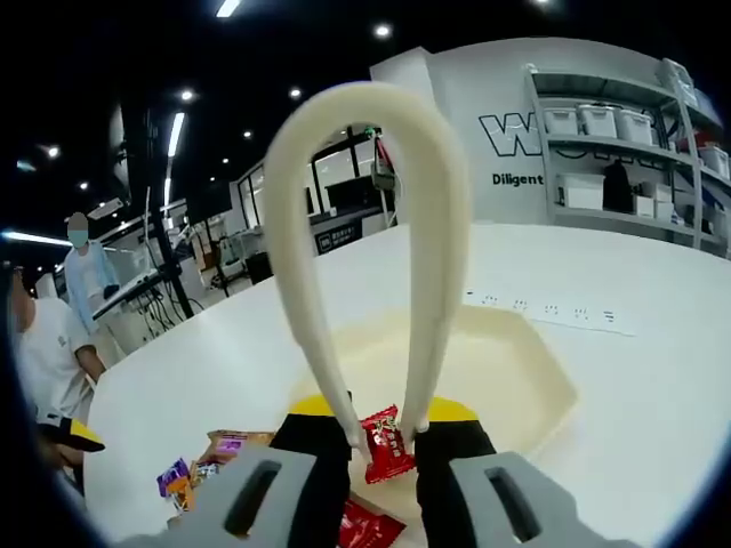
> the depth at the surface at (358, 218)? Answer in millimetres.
approx. 2336 mm
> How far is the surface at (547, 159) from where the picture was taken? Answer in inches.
approx. 49.8 in
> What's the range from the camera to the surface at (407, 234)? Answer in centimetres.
approx. 80.7 cm
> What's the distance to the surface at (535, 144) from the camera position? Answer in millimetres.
approx. 1681 mm
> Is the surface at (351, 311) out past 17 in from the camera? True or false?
false
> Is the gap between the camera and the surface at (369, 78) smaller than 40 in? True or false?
false
